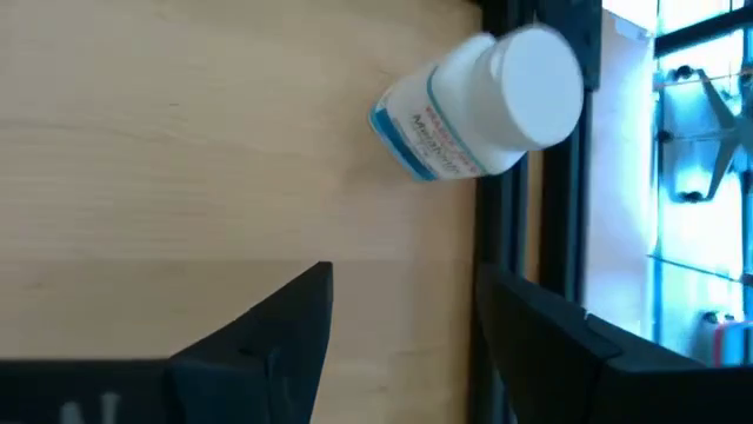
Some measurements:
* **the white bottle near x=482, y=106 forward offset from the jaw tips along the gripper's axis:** 1.4 inches
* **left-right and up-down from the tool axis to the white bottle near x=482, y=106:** right by 1.0 inches; up by 1.7 inches
